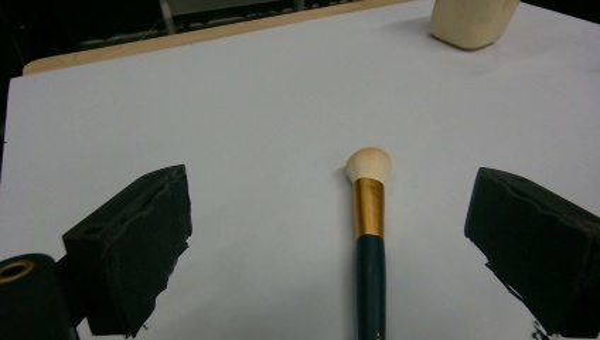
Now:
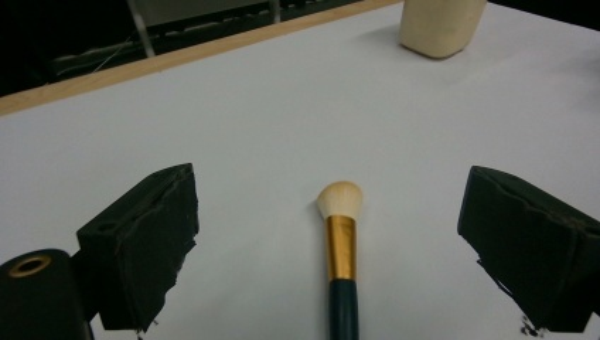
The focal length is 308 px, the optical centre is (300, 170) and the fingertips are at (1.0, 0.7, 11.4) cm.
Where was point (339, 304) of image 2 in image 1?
[368, 258]
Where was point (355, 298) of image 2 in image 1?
[383, 256]
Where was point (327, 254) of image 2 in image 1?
[355, 214]
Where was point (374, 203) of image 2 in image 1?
[400, 176]
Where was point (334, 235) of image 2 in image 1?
[363, 196]
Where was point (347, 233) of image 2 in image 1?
[376, 194]
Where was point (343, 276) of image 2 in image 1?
[371, 233]
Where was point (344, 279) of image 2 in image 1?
[373, 235]
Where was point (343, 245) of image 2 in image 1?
[371, 205]
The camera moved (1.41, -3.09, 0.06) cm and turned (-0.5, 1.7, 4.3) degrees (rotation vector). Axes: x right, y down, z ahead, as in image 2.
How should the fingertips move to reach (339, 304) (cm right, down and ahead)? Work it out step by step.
Same point in image 1: (368, 258)
Lens distortion: small
Without the rotation = (368, 258) rotated by (0.5, -1.7, -4.3) degrees = (365, 250)
Parallax in y = 250 - 304 = -54 px
Pixels from centre = 250 - 170 = 80 px
Depth = (focal length · move down - pixels from centre · move ahead) / parallax = (308 · (-3.09) - 80 · 0.06) / (-54) = (-951.72 - 4.8) / (-54) = -956.52 / (-54) = 17.7 cm
Right of the camera = (x - centre x) · depth / focal length = (339 - 300) · 17.7 / 308 = 2.2 cm
Down from the camera = (y - centre y) · depth / focal length = (304 - 170) · 17.7 / 308 = 7.7 cm
Offset = (right, down, depth) - fingertips = (2.2, 7.7, 17.7) - (1.0, 0.7, 11.4) = (1.2, 7.0, 6.3) cm
Between the fingers? no
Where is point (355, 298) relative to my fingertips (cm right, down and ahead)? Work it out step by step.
Same point in image 1: (383, 256)
Lens distortion: small
Without the rotation = (383, 256) rotated by (0.5, -1.7, -4.3) degrees = (379, 246)
Parallax in y = 246 - 298 = -52 px
Pixels from centre = 246 - 170 = 76 px
Depth = (focal length · move down - pixels from centre · move ahead) / parallax = (308 · (-3.09) - 76 · 0.06) / (-52) = (-951.72 - 4.56) / (-52) = -956.28 / (-52) = 18.4 cm
Right of the camera = (x - centre x) · depth / focal length = (355 - 300) · 18.4 / 308 = 3.3 cm
Down from the camera = (y - centre y) · depth / focal length = (298 - 170) · 18.4 / 308 = 7.6 cm
Offset = (right, down, depth) - fingertips = (3.3, 7.6, 18.4) - (1.0, 0.7, 11.4) = (2.3, 6.9, 7.0) cm
Between the fingers? no
